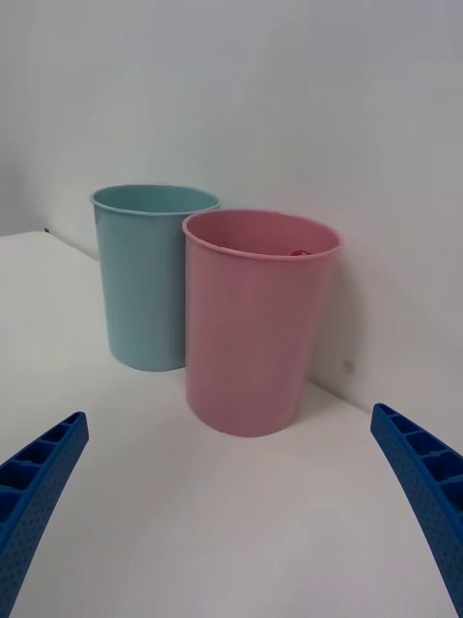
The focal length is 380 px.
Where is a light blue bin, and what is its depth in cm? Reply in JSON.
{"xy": [149, 276], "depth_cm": 45.1}
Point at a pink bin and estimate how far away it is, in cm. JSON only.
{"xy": [258, 333], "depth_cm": 36.6}
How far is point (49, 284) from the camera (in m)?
0.728
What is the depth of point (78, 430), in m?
0.131
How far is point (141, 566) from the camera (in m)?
0.305
